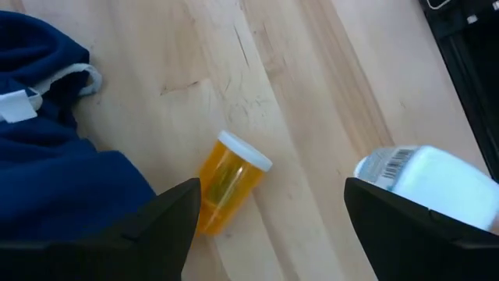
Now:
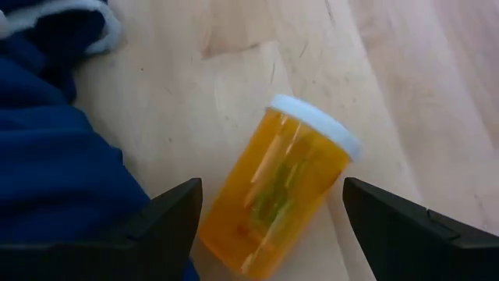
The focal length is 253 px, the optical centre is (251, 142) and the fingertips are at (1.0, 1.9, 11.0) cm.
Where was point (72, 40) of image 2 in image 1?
[69, 90]
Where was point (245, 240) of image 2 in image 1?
[205, 212]
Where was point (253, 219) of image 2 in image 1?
[208, 200]
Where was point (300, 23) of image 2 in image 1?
[225, 64]
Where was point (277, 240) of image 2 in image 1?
[223, 212]
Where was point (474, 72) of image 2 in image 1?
[338, 92]
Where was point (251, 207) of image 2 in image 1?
[207, 193]
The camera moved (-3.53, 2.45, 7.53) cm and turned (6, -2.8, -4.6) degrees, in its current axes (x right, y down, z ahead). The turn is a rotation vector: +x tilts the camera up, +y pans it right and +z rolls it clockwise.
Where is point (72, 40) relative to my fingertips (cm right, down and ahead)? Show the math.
Same point in image 1: (69, 90)
Lens distortion: small
With the camera's turn undone = (69, 90) rotated by (-6, 2.8, 4.6) degrees = (94, 105)
Parallax in y = 105 - 40 = 65 px
Pixels from centre = 105 - 142 = -37 px
Depth = (focal length · move down - pixels from centre · move ahead) / parallax = (253 · 2.45 - (-37) · 7.53) / 65 = (619.85 - (-278.61)) / 65 = 898.46 / 65 = 13.8 cm
Right of the camera = (x - centre x) · depth / focal length = (72 - 251) · 13.8 / 253 = -9.8 cm
Down from the camera = (y - centre y) · depth / focal length = (40 - 142) · 13.8 / 253 = -5.6 cm
Offset = (right, down, depth) - fingertips = (-9.8, -5.6, 13.8) - (1.0, 1.9, 11.0) = (-10.8, -7.5, 2.8) cm
Would closing now pinch that exact spot? no
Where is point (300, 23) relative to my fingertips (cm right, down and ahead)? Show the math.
Same point in image 1: (225, 64)
Lens distortion: small
With the camera's turn undone = (225, 64) rotated by (-6, 2.8, 4.6) degrees = (243, 91)
Parallax in y = 91 - 23 = 68 px
Pixels from centre = 91 - 142 = -51 px
Depth = (focal length · move down - pixels from centre · move ahead) / parallax = (253 · 2.45 - (-51) · 7.53) / 68 = (619.85 - (-384.03)) / 68 = 1003.88 / 68 = 14.8 cm
Right of the camera = (x - centre x) · depth / focal length = (300 - 251) · 14.8 / 253 = 2.9 cm
Down from the camera = (y - centre y) · depth / focal length = (23 - 142) · 14.8 / 253 = -7.0 cm
Offset = (right, down, depth) - fingertips = (2.9, -7.0, 14.8) - (1.0, 1.9, 11.0) = (1.9, -8.9, 3.8) cm
Would closing now pinch that exact spot? no
